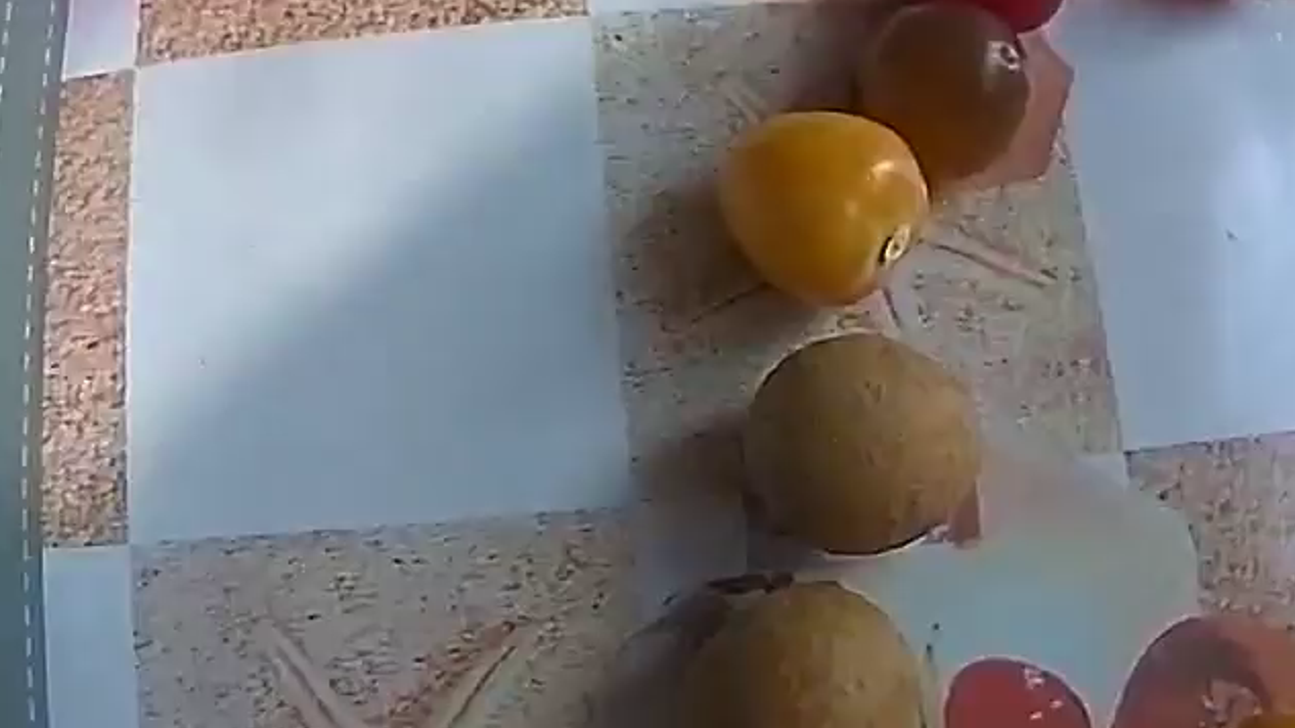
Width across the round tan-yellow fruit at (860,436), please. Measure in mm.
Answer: Just about 26 mm.
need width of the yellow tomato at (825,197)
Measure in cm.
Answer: Just about 2.3 cm.
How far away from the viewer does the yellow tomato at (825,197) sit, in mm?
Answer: Looks like 141 mm.
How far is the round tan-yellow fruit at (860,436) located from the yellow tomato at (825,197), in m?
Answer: Estimated: 0.028 m.
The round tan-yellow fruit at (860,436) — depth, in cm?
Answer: Close to 13.3 cm.
